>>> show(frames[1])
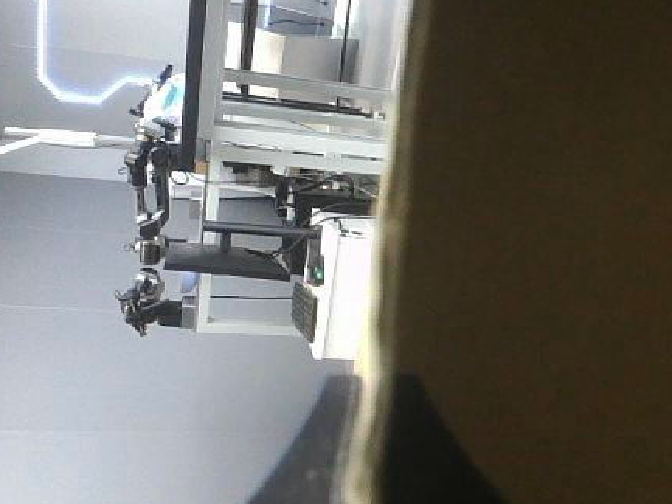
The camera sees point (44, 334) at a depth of 3.8 m.
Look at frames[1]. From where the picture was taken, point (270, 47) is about 4.7 m away.
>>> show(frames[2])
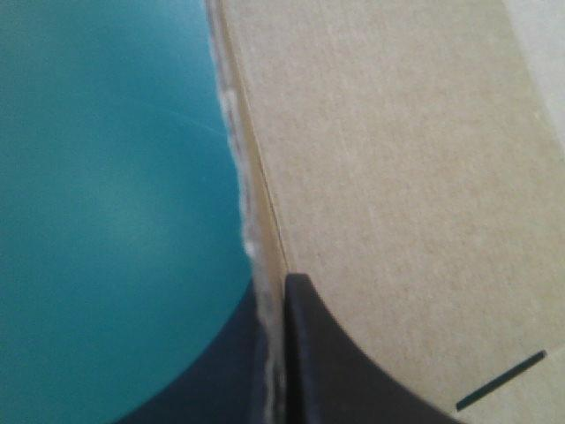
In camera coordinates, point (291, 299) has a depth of 0.1 m.
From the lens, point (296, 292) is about 0.1 m away.
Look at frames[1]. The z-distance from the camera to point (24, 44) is 5.2 m.
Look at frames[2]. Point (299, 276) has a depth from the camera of 0.1 m.
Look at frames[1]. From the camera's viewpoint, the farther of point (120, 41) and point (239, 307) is point (120, 41).
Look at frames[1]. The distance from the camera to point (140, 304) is 3.0 m.
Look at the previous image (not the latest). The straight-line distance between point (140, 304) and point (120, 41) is 2.7 m.
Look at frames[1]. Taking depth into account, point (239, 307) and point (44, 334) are 1.2 m apart.
